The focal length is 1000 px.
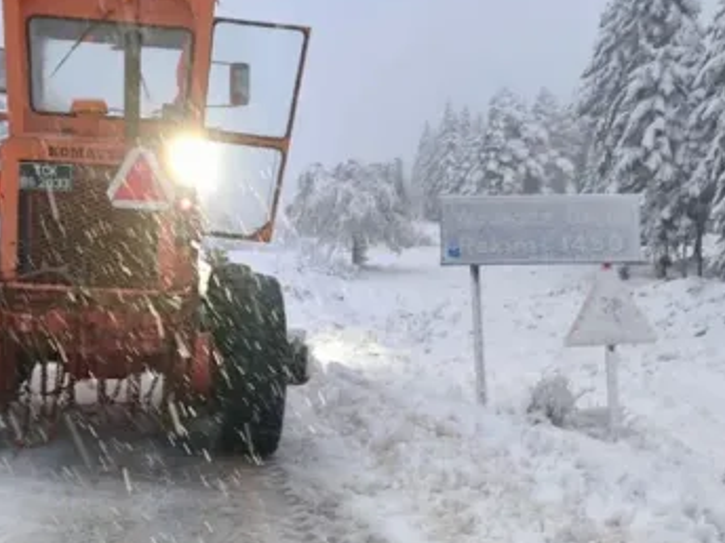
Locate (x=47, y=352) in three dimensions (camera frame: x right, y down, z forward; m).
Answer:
(-1.89, 0.49, 6.00)

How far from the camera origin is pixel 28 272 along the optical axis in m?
6.17

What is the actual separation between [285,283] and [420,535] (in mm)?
21949

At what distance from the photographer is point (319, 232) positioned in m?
43.9

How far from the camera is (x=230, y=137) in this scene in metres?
6.72

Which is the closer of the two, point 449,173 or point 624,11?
point 624,11

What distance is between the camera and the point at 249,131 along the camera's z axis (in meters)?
6.72

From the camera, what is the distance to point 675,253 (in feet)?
104

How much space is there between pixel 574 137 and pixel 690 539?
6765 cm

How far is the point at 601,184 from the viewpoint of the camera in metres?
33.0

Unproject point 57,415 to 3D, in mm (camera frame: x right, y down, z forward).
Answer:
(-2165, 1025, 7122)

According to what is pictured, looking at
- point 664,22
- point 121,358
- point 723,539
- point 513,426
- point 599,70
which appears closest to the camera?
point 723,539

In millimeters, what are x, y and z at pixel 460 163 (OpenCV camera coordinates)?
(6812, -7570, 69905)

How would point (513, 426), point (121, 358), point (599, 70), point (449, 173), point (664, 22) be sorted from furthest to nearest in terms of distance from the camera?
point (449, 173), point (599, 70), point (664, 22), point (513, 426), point (121, 358)

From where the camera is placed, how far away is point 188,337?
604 cm

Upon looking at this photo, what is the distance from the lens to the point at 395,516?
201 inches

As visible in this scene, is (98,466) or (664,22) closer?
(98,466)

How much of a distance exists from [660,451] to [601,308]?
1.29 metres

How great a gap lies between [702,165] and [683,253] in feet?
23.1

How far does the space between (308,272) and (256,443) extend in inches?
1034

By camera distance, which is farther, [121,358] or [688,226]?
[688,226]

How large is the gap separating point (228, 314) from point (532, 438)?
211 centimetres

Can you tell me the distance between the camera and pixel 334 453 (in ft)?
21.5
